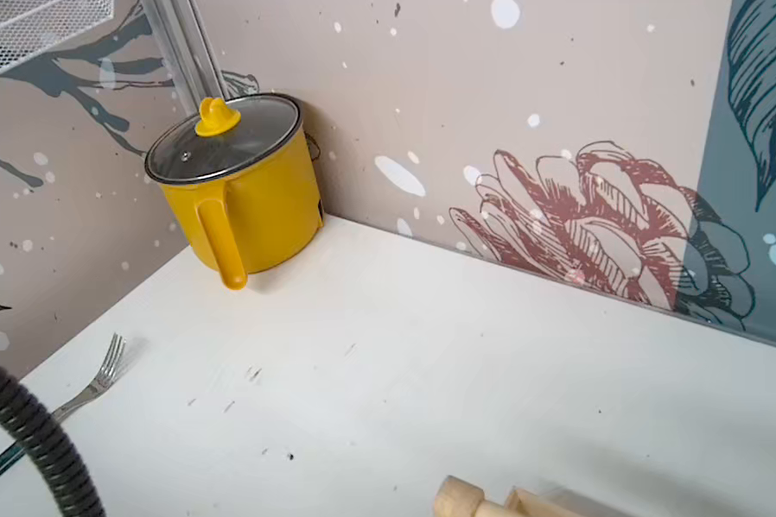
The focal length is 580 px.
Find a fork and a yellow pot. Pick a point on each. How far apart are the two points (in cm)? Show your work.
Fork: pixel (99, 385), depth ≈ 56.7 cm
Yellow pot: pixel (232, 169), depth ≈ 54.6 cm
Difference in the image plane ≈ 23.3 cm
Depth difference = 56.7 − 54.6 = 2.1 cm
Total distance = √(difference in the image plane² + depth difference²) = √(23.3² + 2.1²) = 23.4 cm
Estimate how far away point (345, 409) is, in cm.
47.6
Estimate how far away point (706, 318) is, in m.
0.479
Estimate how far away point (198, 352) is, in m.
0.571
